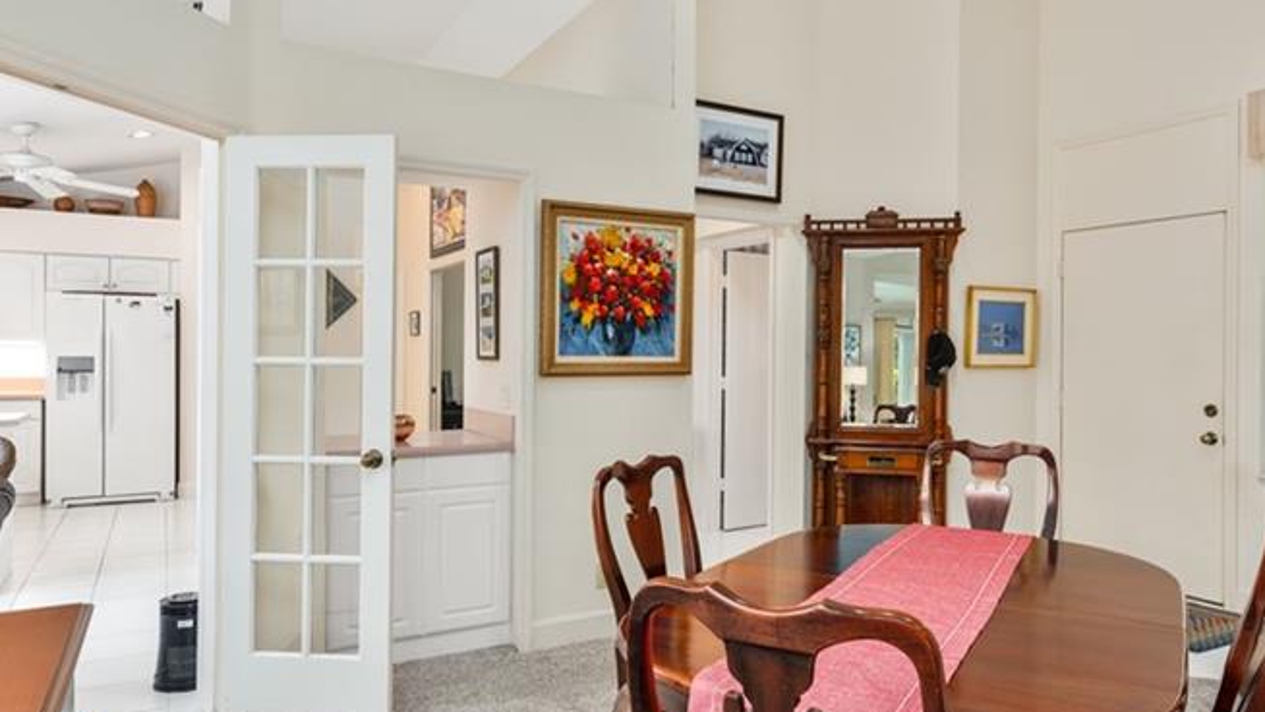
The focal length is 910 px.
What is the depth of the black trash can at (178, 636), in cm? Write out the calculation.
Endpoints: (176, 593), (174, 693)
Actual size ≈ 35.6 cm
Size in the image = √((176 - 174)² + (693 - 593)²) = 100 px
Depth = focal length · actual size / size in the image = 910 · 35.6 / 100 = 324.0 cm
